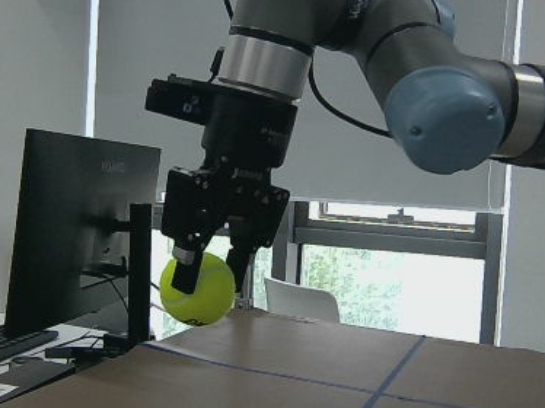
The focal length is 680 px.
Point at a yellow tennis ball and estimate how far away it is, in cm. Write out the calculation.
Location: (197, 309)
Edge pixels: (160, 298), (233, 283)
Size in pixels = √((233 - 160)² + (298 - 283)²) = 75 px
Physical size ≈ 6.2 cm
Distance = focal length × physical size / size in pixels = 680 × 6.2 / 75 = 56.2 cm
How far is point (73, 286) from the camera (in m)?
1.13
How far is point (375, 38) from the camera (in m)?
0.56
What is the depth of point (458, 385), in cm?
101.0
